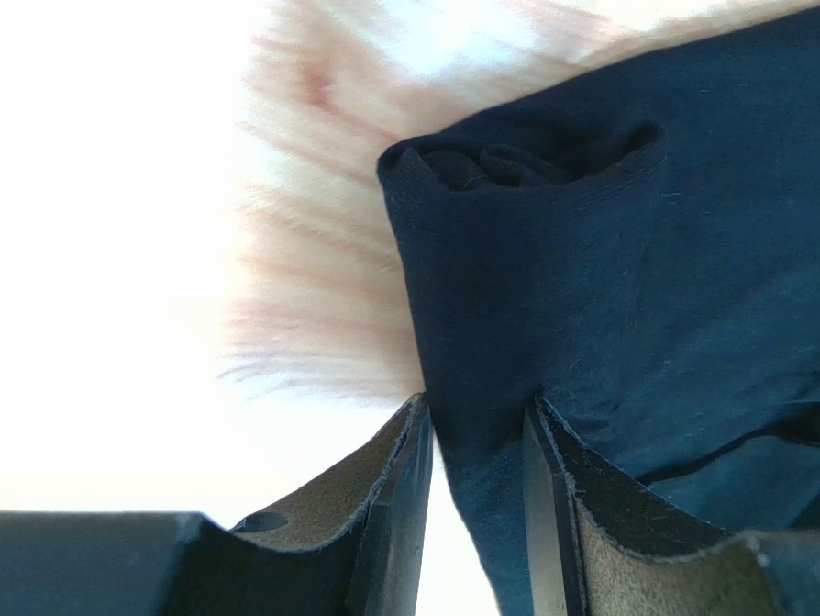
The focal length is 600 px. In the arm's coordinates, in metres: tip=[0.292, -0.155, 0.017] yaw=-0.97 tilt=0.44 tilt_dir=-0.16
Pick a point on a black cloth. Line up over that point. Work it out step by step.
Black cloth: pixel (730, 235)
Spot straight below the gripper: (473, 406)
Offset right in the image ≈ 0.074 m
Offset up in the image ≈ 0.034 m
Image right, in the arm's axes = (cos(yaw), sin(yaw)) = (cos(-0.97), sin(-0.97)) = (0.565, -0.825)
Image up, in the arm's axes = (-sin(yaw), cos(yaw)) = (0.825, 0.565)
Move = offset right × image right + offset up × image up = 0.074 × (0.565, -0.825) + 0.034 × (0.825, 0.565) = (0.070, -0.042) m
Target = tip + move = (0.292, -0.155) + (0.070, -0.042) = (0.362, -0.197) m
Length of the move = √(0.070² + (-0.042)²) = 0.082 m
Lined up before moving (within 0.02 m)? 0.082 ≥ 0.02, so no
